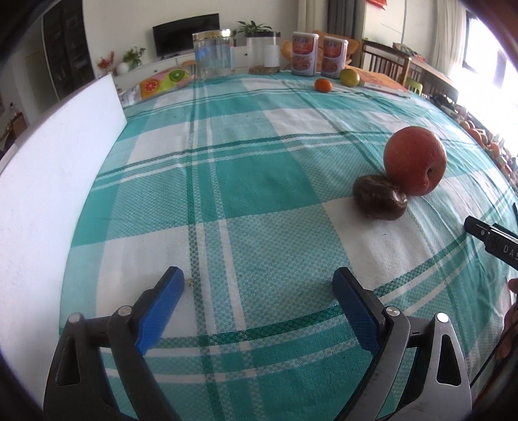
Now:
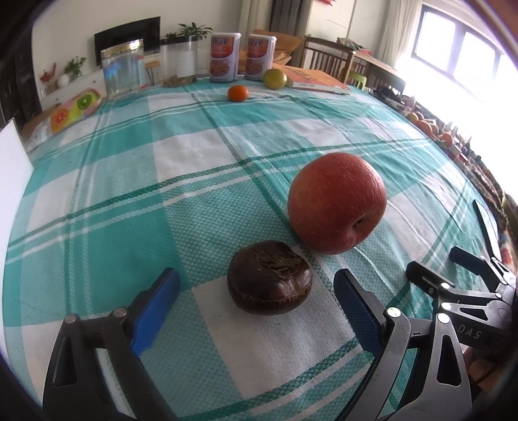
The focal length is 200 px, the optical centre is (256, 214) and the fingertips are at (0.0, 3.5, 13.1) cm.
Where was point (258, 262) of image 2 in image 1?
[375, 182]
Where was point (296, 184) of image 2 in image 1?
[391, 141]
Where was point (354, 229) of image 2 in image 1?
[428, 176]
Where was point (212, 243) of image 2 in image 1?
[333, 176]
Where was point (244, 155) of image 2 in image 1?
[342, 129]
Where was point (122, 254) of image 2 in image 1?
[256, 177]
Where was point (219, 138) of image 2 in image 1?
[318, 115]
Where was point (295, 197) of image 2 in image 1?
[392, 148]
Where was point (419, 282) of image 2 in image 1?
[473, 230]
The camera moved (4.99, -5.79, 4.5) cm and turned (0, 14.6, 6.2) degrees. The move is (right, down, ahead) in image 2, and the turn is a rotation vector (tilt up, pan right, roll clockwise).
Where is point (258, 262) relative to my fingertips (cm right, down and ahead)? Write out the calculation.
Match in image 1: (375, 182)
Lens distortion: too large to triangulate
Depth by eye ≈ 10.1 cm
Right of the camera = (x - centre x) × depth / focal length = (258 - 256) × 10.1 / 200 = 0.1 cm
Down from the camera = (y - centre y) × depth / focal length = (262 - 214) × 10.1 / 200 = 2.4 cm
Offset = (right, down, depth) - fingertips = (0.1, 2.4, 10.1) - (0.0, 3.5, 13.1) = (0.1, -1.1, -3.0) cm
Between the fingers? maybe
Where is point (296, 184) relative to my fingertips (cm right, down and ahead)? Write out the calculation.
Match in image 1: (391, 141)
Lens distortion: too large to triangulate
Depth by eye ≈ 12.0 cm
Right of the camera = (x - centre x) × depth / focal length = (296 - 256) × 12.0 / 200 = 2.4 cm
Down from the camera = (y - centre y) × depth / focal length = (184 - 214) × 12.0 / 200 = -1.8 cm
Offset = (right, down, depth) - fingertips = (2.4, -1.8, 12.0) - (0.0, 3.5, 13.1) = (2.4, -5.3, -1.1) cm
Between the fingers? no
